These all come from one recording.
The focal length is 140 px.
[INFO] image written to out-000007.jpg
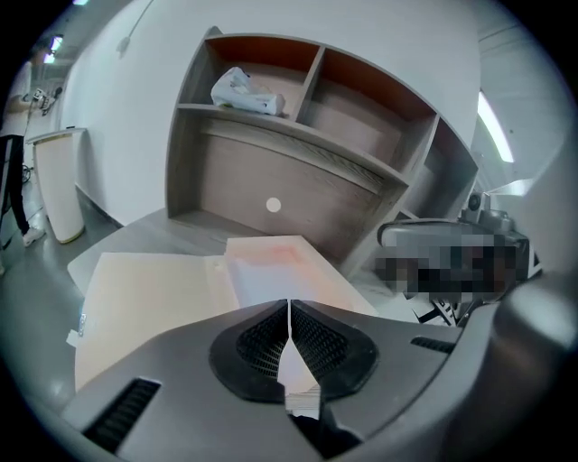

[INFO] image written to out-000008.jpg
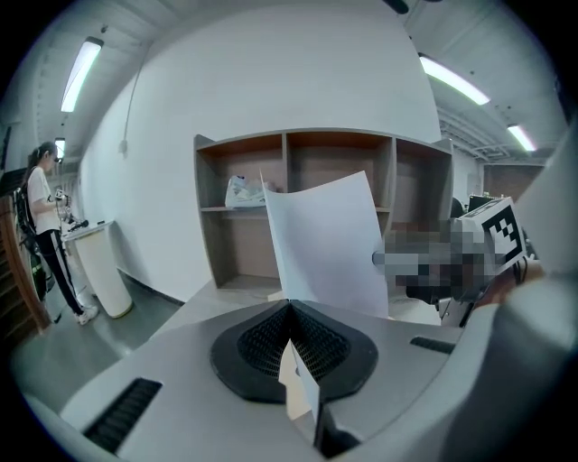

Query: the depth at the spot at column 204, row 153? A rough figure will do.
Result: 40 cm.
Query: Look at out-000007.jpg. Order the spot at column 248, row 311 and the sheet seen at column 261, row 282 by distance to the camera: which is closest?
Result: The spot at column 248, row 311.
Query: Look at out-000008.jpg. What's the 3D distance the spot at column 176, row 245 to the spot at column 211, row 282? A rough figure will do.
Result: 38 cm.
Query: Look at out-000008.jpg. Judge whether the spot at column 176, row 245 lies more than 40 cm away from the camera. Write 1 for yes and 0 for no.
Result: 1
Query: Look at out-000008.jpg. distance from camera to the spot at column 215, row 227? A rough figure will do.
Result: 51 cm.
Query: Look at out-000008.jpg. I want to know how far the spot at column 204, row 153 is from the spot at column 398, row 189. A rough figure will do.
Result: 73 cm.
